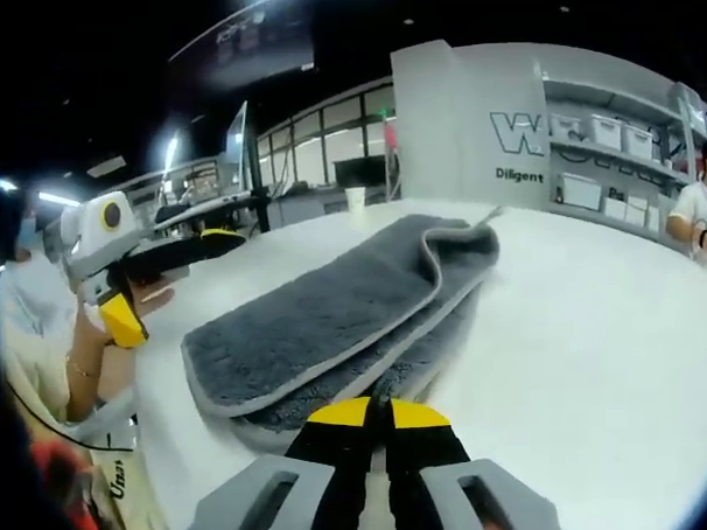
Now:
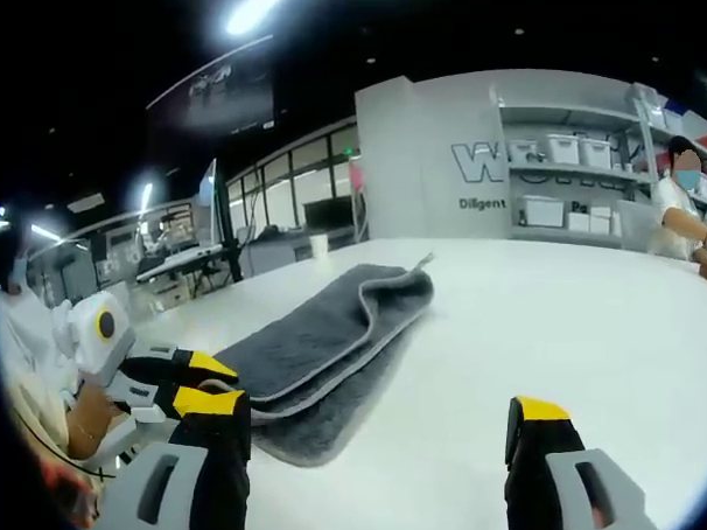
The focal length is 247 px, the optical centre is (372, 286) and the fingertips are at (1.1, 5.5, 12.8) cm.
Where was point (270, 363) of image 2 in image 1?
[311, 322]
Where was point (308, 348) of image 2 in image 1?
[363, 304]
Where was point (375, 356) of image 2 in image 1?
[443, 319]
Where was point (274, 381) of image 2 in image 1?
[319, 346]
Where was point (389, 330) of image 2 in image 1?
[456, 289]
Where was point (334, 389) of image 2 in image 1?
[397, 359]
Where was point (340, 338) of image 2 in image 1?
[401, 295]
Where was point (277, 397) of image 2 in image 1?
[327, 369]
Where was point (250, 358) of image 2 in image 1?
[285, 315]
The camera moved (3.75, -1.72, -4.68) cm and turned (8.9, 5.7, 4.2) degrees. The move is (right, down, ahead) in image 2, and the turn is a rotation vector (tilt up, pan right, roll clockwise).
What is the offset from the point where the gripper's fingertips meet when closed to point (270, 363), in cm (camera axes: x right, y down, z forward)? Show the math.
Match in image 1: (311, 322)
Lens distortion: too large to triangulate
Estimated depth ≈ 22.5 cm
Right of the camera ≈ -10.3 cm
Down from the camera ≈ 7.7 cm
Offset = (right, down, depth) - fingertips = (-10.3, 7.7, 22.5) - (1.1, 5.5, 12.8) = (-11.4, 2.2, 9.7) cm
Would closing now pinch that exact spot? no
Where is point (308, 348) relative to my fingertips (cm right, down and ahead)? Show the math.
Match in image 1: (363, 304)
Lens distortion: too large to triangulate
Estimated depth ≈ 25.0 cm
Right of the camera ≈ -6.8 cm
Down from the camera ≈ 6.5 cm
Offset = (right, down, depth) - fingertips = (-6.8, 6.5, 25.0) - (1.1, 5.5, 12.8) = (-7.9, 1.0, 12.2) cm
Would closing now pinch that exact spot? no
